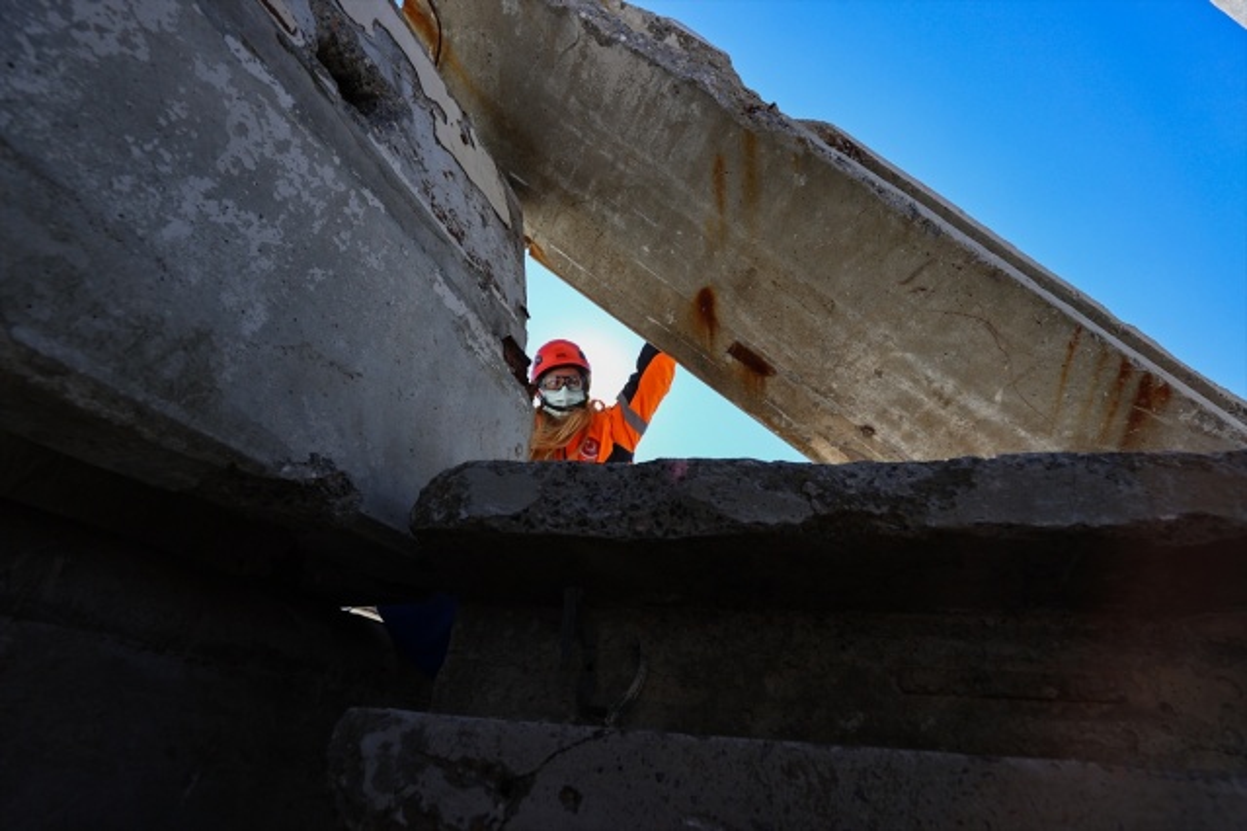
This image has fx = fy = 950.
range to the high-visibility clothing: 3.7 meters.
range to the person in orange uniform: 3.7 meters.
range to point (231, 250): 1.4 meters.
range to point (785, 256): 2.4 meters.
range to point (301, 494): 1.5 meters.
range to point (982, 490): 1.3 meters.
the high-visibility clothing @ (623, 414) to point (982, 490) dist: 2.5 meters.
